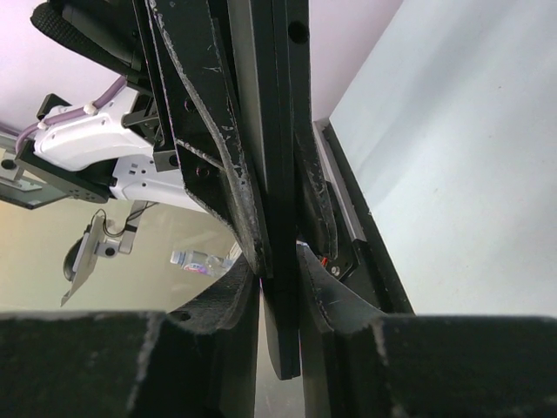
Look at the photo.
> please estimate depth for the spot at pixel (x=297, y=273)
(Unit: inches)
4.5
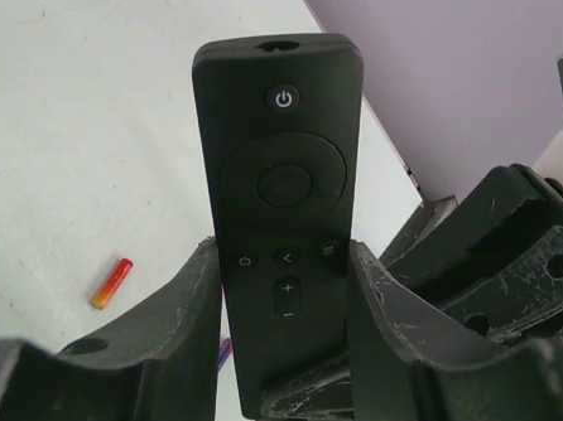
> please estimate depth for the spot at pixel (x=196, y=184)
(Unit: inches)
18.7
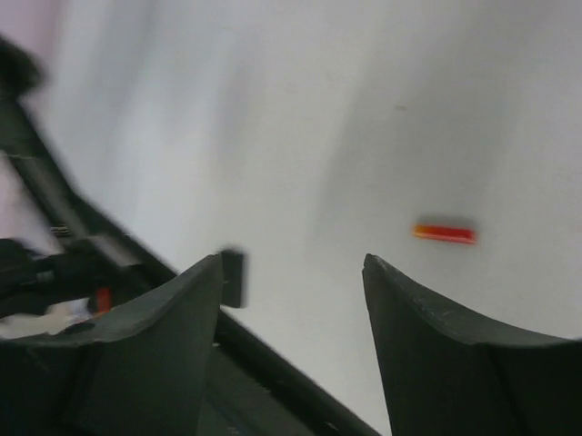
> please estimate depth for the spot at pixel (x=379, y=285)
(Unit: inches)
4.8
